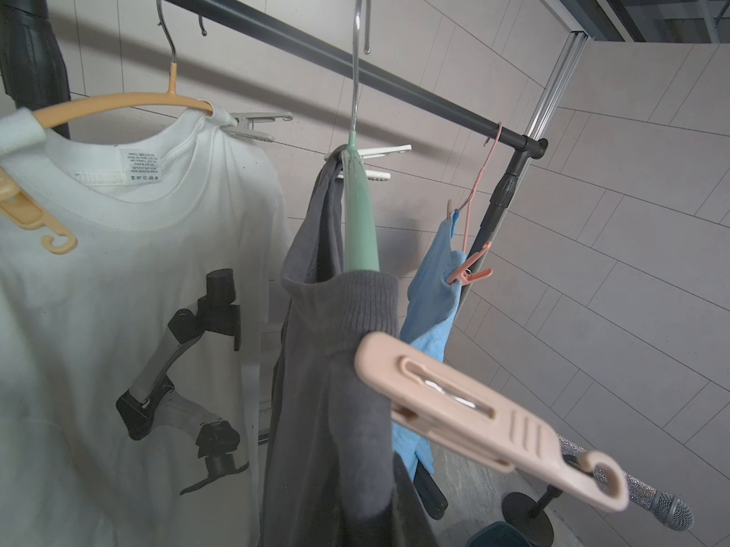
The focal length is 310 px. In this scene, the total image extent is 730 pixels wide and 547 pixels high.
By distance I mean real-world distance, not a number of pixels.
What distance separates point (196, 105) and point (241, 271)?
0.544 ft

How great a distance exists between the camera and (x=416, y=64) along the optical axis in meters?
0.585

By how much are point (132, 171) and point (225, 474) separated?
41.0 centimetres

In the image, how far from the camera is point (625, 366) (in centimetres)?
68.6

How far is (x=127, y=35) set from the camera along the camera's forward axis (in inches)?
14.91

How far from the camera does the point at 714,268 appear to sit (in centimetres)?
58.3

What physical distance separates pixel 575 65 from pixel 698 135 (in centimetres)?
30.9

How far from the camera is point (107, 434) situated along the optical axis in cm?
28.2

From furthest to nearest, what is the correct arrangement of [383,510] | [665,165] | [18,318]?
1. [665,165]
2. [18,318]
3. [383,510]

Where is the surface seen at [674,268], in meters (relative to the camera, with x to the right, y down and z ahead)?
(0.640, -0.009, 0.627)

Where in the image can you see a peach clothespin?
[486,411]

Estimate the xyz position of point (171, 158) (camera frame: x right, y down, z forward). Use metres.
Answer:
(-0.169, -0.094, 0.273)

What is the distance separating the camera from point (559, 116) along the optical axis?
2.635ft

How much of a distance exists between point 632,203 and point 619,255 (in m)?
0.109

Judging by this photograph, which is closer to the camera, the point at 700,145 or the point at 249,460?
the point at 249,460

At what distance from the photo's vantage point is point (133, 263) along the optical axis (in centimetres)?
25.4

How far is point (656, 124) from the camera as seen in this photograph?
0.656 meters

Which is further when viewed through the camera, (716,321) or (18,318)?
(716,321)

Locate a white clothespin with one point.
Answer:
(379, 176)
